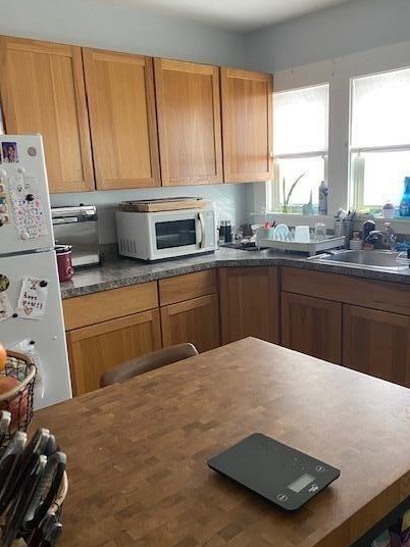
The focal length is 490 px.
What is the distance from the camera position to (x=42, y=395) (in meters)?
2.07

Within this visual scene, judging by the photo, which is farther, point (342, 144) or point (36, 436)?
point (342, 144)

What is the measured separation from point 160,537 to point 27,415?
11.8 inches

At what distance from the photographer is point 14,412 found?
0.79m

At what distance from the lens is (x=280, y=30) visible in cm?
346

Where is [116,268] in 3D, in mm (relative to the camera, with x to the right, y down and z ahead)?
(-506, -25, 2832)

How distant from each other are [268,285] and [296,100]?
138 centimetres

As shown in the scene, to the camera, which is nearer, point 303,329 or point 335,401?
point 335,401

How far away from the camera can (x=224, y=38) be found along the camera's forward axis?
3614 millimetres

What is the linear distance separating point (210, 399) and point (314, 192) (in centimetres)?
259

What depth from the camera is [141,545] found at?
27.3 inches

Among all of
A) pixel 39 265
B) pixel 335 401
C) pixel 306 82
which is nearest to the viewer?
pixel 335 401

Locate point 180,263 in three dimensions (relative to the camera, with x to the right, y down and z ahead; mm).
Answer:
(-146, -56, 2889)

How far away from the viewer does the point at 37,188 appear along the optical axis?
78.5 inches

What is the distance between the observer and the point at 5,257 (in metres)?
1.94

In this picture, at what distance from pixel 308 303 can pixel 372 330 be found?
0.41m

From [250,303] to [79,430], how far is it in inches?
80.8

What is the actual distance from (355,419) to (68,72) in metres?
2.31

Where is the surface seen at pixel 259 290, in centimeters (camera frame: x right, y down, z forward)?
(33, 10, 298)

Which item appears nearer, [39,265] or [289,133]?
[39,265]

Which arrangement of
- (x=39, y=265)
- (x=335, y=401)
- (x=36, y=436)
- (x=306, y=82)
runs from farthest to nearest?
(x=306, y=82) → (x=39, y=265) → (x=335, y=401) → (x=36, y=436)

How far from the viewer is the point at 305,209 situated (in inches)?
137

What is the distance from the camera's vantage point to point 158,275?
2.70 m
